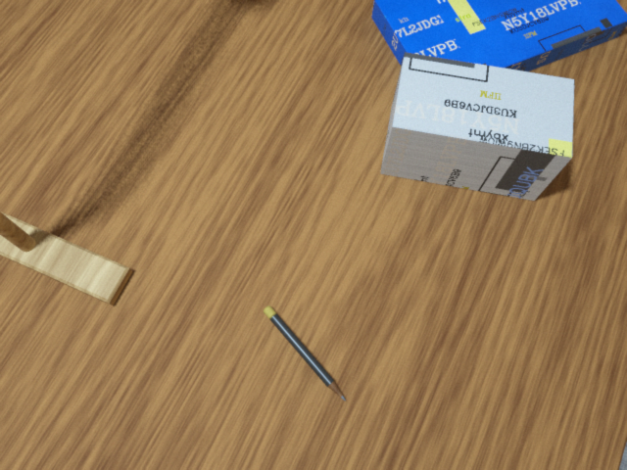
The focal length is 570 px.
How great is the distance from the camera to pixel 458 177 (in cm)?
45.4

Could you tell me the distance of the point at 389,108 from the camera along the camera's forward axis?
497 mm

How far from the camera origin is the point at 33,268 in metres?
0.429

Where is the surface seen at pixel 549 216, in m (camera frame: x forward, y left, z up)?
(0.461, -0.191, 0.015)

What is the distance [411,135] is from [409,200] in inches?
2.73

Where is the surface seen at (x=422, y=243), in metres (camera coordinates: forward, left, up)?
(0.451, -0.087, -0.007)

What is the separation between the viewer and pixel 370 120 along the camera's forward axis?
1.615ft

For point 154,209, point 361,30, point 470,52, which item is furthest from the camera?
point 361,30

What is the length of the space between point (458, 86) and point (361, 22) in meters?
0.158

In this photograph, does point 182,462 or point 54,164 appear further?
point 54,164

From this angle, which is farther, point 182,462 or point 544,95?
point 544,95

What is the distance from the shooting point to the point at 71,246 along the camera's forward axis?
17.10 inches

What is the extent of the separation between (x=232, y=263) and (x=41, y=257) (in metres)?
0.144

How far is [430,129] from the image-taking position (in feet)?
1.326

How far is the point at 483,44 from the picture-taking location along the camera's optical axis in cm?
49.3

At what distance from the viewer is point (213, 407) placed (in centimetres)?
40.4

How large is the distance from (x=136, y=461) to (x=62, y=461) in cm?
5.1
